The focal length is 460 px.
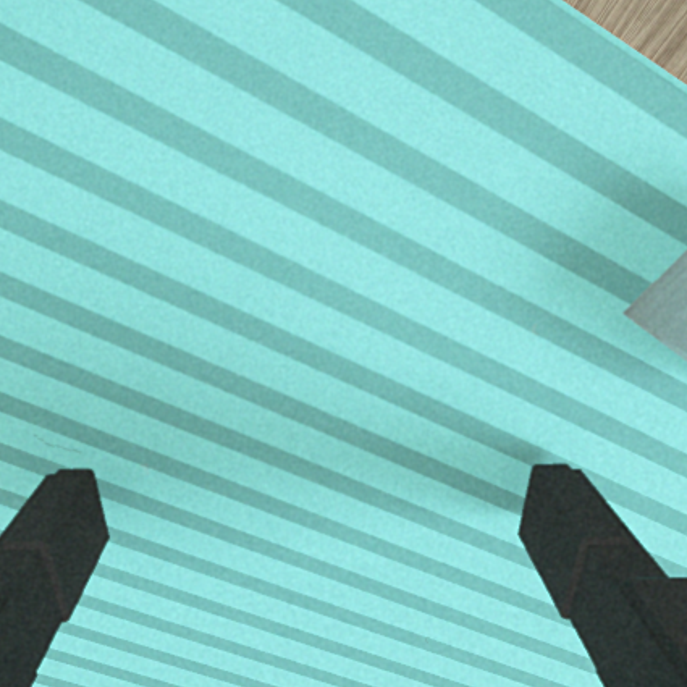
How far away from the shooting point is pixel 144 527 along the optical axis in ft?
0.415

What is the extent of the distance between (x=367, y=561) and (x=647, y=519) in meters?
0.078

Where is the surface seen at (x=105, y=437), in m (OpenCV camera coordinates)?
(-0.060, 0.023, 0.112)

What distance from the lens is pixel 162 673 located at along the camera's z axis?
0.156m

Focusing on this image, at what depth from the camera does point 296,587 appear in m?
0.141

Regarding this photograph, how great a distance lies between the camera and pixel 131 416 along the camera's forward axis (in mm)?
110

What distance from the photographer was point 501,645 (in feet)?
0.520

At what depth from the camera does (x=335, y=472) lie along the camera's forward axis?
12.2 centimetres

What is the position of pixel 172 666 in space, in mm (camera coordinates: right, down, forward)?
(-58, 108, 155)

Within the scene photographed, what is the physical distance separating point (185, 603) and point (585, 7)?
1019mm

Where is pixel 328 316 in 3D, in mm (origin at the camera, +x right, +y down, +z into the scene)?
(-4, -6, 102)

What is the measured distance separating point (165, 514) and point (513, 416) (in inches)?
3.75

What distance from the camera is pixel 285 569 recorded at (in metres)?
0.137

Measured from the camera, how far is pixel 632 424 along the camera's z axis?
0.398 ft

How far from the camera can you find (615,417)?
0.394 ft
